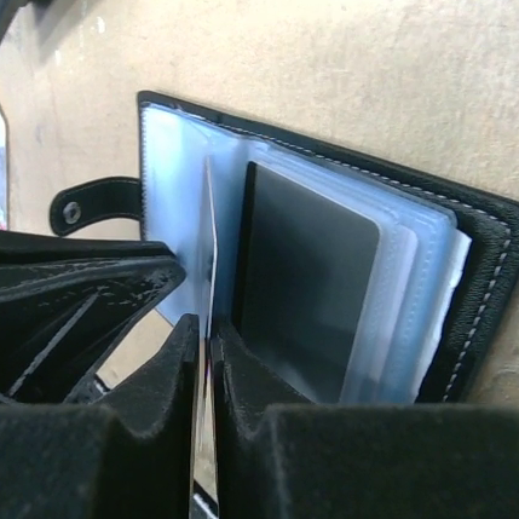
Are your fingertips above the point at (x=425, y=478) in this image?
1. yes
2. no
1
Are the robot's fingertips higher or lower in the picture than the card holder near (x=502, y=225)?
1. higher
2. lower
2
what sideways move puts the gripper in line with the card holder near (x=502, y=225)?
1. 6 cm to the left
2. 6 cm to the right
2
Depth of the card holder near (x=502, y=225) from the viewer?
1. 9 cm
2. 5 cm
1
